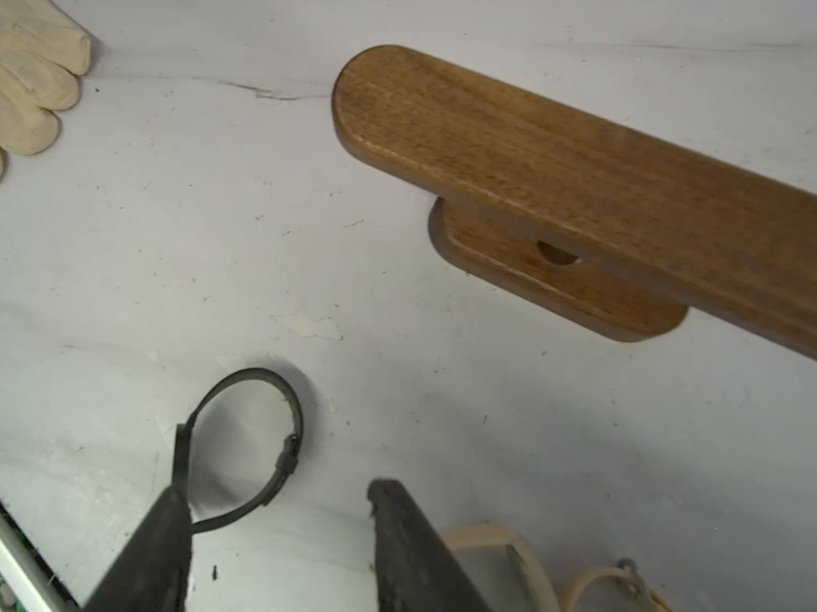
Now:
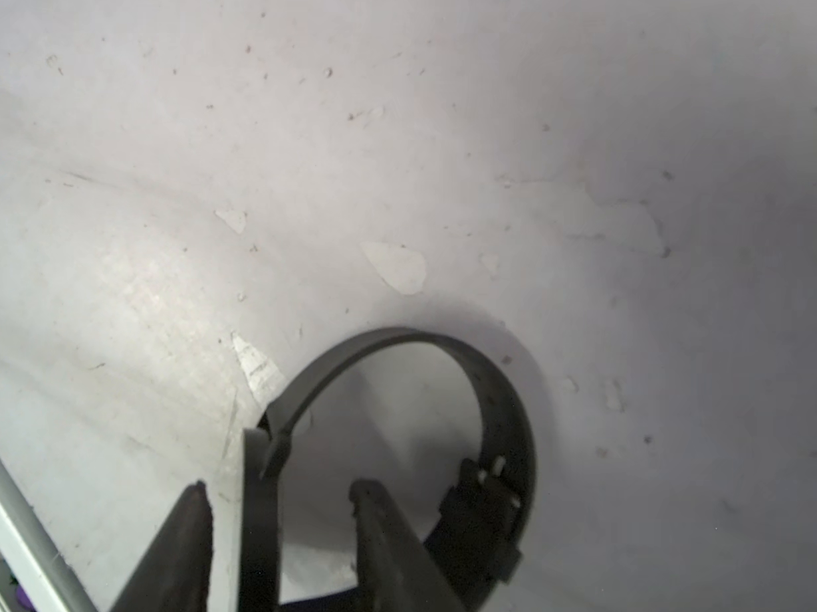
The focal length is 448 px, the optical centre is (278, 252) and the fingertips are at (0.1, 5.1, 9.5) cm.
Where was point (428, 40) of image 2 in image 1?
[235, 262]
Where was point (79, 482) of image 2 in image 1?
[67, 524]
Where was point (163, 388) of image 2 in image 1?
[118, 453]
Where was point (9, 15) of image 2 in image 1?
[29, 270]
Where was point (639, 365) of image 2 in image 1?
[339, 389]
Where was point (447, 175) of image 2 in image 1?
[249, 319]
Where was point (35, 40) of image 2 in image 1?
[44, 281]
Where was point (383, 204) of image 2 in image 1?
[223, 336]
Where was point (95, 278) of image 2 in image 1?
[77, 399]
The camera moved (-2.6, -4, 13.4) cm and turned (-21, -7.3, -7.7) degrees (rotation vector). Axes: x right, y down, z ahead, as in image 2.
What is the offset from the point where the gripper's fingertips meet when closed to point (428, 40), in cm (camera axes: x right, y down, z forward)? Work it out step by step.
In image 1: (235, 262)
Lens distortion: small
With the camera's turn undone = (235, 262) rotated by (21, 7.3, 7.7) degrees = (302, 90)
Parallax in x = 302 - 428 = -126 px
Pixels from centre = 302 - 278 = 24 px
Depth = (focal length * move right - pixels from centre * move ahead) / parallax = (448 * (-2.6) - 24 * 13.4) / (-126) = (-1164.8 - 321.6) / (-126) = -1486.4 / (-126) = 11.8 cm
Right of the camera: about 3.9 cm
Down from the camera: about -5.2 cm
Offset = (right, down, depth) - fingertips = (3.9, -5.2, 11.8) - (0.1, 5.1, 9.5) = (3.8, -10.3, 2.3) cm
Would the fingertips close on that exact spot? no
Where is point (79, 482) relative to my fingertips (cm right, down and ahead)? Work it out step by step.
In image 1: (67, 524)
Lens distortion: small
With the camera's turn undone = (67, 524) rotated by (21, 7.3, 7.7) degrees = (135, 305)
Parallax in y = 305 - 482 = -177 px
Pixels from centre = 305 - 252 = 53 px
Depth = (focal length * move down - pixels from centre * move ahead) / parallax = (448 * (-4) - 53 * 13.4) / (-177) = (-1792 - 710.2) / (-177) = -2502.2 / (-177) = 14.1 cm
Right of the camera: about -6.3 cm
Down from the camera: about 6.7 cm
Offset = (right, down, depth) - fingertips = (-6.3, 6.7, 14.1) - (0.1, 5.1, 9.5) = (-6.4, 1.6, 4.6) cm
Would the fingertips close on that exact spot? no
